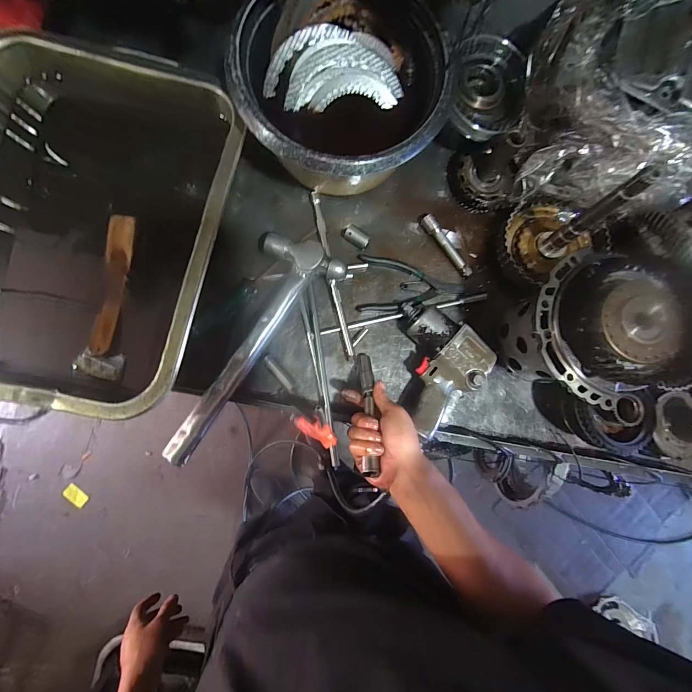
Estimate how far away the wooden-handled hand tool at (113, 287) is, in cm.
47.4
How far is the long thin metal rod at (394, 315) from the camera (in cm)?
55.1
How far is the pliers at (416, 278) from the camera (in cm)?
55.4
